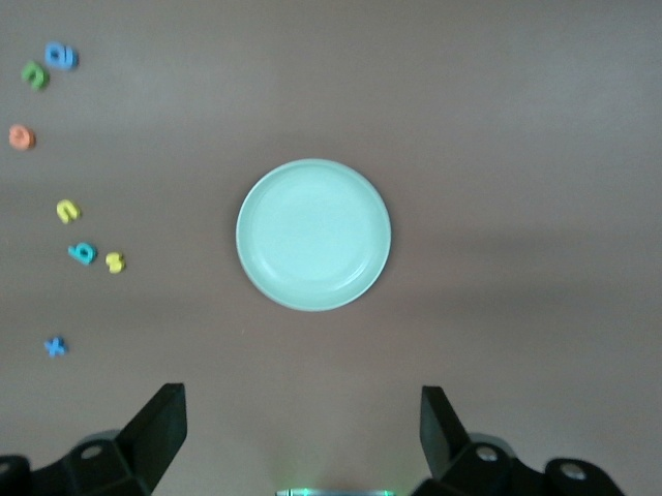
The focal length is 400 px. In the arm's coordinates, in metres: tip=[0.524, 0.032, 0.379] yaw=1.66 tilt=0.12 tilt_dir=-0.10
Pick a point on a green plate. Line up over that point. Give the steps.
Green plate: at (312, 236)
Where the gripper would land: (328, 227)
Error right in the image ≈ -0.021 m
Error up in the image ≈ -0.011 m
Image right, in the arm's axes = (cos(yaw), sin(yaw)) = (cos(1.66), sin(1.66)) = (-0.089, 0.996)
Image up, in the arm's axes = (-sin(yaw), cos(yaw)) = (-0.996, -0.089)
Move = error right · image right + error up · image up = -0.021 · (-0.089, 0.996) + (-0.011) · (-0.996, -0.089) = (0.013, -0.020) m
Goal = tip + move = (0.524, 0.032) + (0.013, -0.020) = (0.537, 0.012) m
Distance to move = √(0.013² + (-0.020)²) = 0.024 m
Lined up before the move (within 0.02 m)? 0.024 ≥ 0.02, so no
